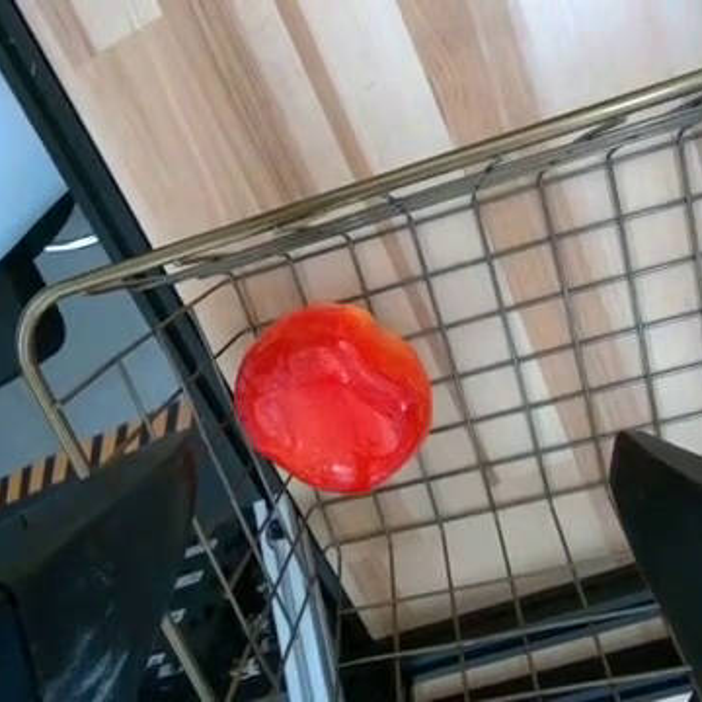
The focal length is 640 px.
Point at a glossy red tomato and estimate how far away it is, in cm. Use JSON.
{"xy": [332, 383], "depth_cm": 23.4}
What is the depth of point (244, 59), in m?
0.259
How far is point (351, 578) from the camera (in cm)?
34.2
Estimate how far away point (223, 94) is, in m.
0.264
